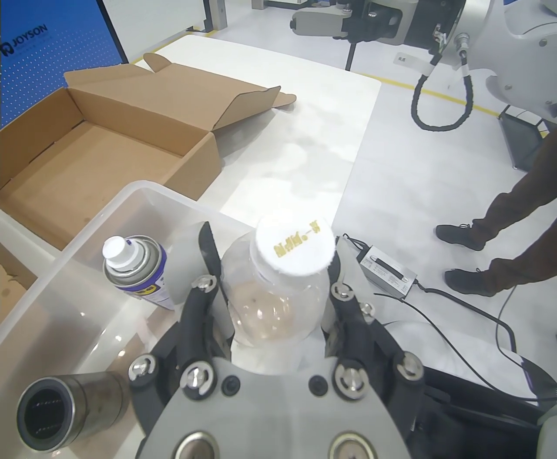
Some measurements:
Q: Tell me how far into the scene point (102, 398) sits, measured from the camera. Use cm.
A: Its depth is about 15.4cm.
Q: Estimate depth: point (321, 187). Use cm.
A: It's roughly 32.9cm from the lens.
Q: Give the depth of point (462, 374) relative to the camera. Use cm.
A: Roughly 51.7cm from the viewpoint.
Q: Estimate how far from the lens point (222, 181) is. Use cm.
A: Close to 32.3cm.
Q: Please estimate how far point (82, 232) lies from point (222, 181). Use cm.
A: Close to 19.8cm.
